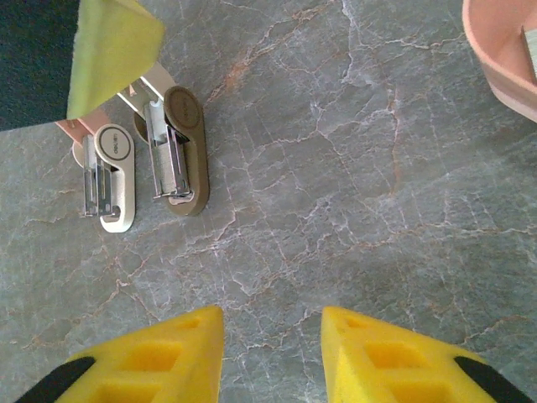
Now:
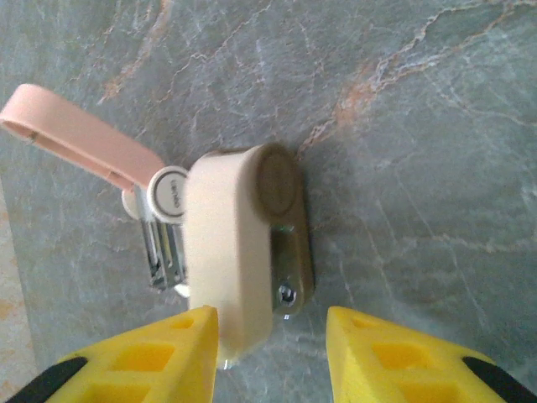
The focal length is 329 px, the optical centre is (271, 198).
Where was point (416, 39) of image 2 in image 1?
[265, 37]
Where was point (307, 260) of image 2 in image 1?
[203, 174]
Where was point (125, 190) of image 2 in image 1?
[76, 142]
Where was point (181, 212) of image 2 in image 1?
[120, 158]
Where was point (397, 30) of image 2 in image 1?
[256, 33]
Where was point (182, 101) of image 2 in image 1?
hidden
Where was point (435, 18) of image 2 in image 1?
[272, 26]
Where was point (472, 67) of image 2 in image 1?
[288, 48]
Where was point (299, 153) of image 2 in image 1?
[204, 107]
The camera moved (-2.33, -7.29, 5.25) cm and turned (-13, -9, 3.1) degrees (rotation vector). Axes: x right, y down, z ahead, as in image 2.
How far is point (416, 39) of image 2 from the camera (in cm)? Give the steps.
In image 1: (265, 37)
Lens distortion: small
Corrected for the turn = (265, 37) rotated by (13, 9, -3.1) degrees = (308, -72)
Disparity in y = -72 - 39 = -111 px
Pixels from centre = -72 - 198 = -270 px
Depth = (focal length * move down - pixels from centre * move ahead) / disparity = (329 * (-7.29) - (-270) * 5.25) / (-111) = (-2398.41 - (-1417.5)) / (-111) = -980.91 / (-111) = 8.8 cm
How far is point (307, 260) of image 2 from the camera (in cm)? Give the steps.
In image 1: (203, 174)
Lens distortion: small
Corrected for the turn = (203, 174) rotated by (13, 9, -3.1) degrees = (251, 100)
Disparity in y = 100 - 260 = -160 px
Pixels from centre = 100 - 198 = -98 px
Depth = (focal length * move down - pixels from centre * move ahead) / disparity = (329 * (-7.29) - (-98) * 5.25) / (-160) = (-2398.41 - (-514.5)) / (-160) = -1883.91 / (-160) = 11.8 cm
